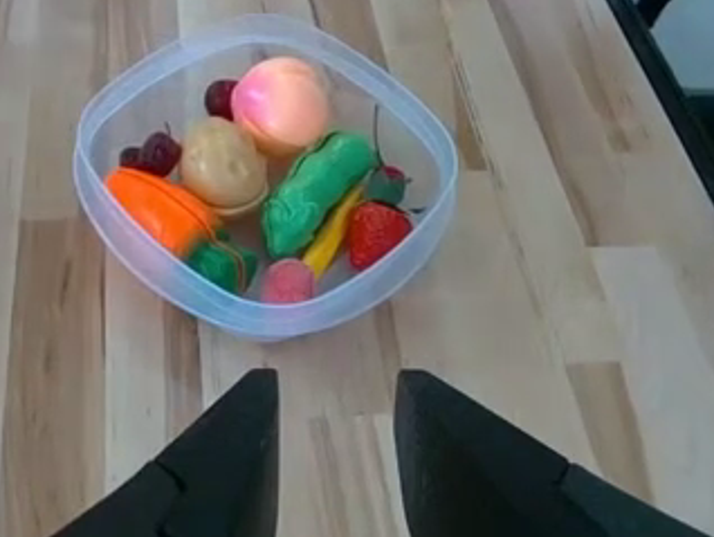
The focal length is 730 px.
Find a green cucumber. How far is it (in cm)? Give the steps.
Position in the image: (319, 192)
Edge pixels: (290, 174), (333, 210)
Apparent size = √((333 - 290)² + (210 - 174)²) = 56 px
True size ≈ 2.8 cm
Distance = focal length · true size / apparent size = 730 · 2.8 / 56 = 36.5 cm
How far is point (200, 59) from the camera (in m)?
0.413
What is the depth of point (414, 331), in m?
0.373
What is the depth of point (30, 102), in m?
0.422
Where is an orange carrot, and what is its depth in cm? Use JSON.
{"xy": [158, 207], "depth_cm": 34.2}
